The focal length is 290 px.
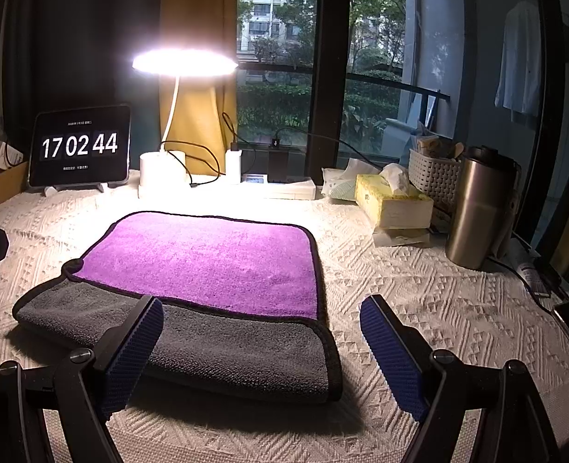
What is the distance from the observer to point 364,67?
2411 millimetres

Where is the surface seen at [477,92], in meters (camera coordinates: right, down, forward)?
(1.547, -1.049, 1.676)

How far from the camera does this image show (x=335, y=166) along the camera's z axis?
70.2 cm

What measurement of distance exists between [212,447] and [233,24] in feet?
2.020

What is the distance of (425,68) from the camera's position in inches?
86.27

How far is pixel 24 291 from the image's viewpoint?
223 mm

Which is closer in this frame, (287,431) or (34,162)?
(287,431)

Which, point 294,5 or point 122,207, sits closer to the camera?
point 122,207

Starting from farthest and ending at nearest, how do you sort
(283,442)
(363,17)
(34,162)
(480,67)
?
(363,17) → (480,67) → (34,162) → (283,442)

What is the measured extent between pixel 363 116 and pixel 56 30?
2701mm

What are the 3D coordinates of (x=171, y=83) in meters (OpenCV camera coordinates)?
(-0.222, -0.296, 0.485)

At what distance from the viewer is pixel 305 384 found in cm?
17.9

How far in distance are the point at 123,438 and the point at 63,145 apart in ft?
1.973

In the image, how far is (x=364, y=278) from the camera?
0.338 metres

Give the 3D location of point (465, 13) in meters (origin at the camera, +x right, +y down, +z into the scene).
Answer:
(1.510, -1.693, 1.433)

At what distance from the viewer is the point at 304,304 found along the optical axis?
0.282 meters

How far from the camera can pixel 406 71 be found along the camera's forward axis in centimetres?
242.6

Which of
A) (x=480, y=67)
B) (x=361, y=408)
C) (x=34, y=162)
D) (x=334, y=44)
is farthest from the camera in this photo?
(x=480, y=67)

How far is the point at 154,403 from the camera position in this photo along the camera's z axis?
167mm

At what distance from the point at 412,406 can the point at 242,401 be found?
154 mm

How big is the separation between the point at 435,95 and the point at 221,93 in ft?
7.235

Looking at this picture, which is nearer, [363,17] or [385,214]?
[385,214]

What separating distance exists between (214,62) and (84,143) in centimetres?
36.1
